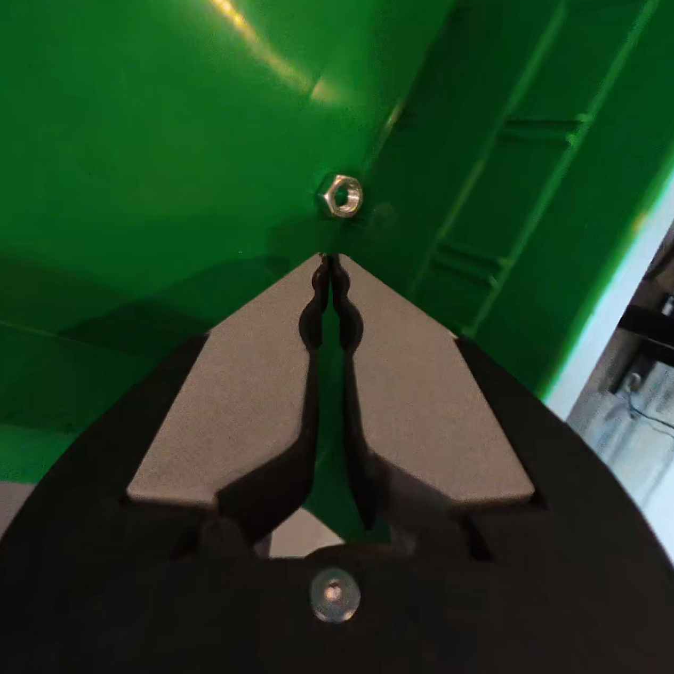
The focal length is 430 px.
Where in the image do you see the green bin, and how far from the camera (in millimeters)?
[97,64], 116 millimeters

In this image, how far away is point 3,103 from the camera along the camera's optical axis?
0.11 m

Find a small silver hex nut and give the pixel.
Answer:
(340,203)

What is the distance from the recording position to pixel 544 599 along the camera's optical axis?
53 millimetres

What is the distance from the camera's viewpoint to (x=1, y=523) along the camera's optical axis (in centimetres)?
15.9

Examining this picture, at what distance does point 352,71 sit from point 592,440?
2.65 metres

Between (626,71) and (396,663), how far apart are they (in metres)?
0.15

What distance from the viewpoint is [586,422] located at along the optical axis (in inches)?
87.97

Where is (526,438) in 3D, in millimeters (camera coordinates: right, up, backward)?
(32, -17, -76)

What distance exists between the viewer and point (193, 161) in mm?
139

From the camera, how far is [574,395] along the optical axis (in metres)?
0.30

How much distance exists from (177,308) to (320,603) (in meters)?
0.13

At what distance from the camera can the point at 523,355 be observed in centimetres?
12.0

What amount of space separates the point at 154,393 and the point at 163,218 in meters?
0.08

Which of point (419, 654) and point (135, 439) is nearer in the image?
point (419, 654)

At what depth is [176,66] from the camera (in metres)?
0.12

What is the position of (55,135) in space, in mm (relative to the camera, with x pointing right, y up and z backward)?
(-82, 59, -118)
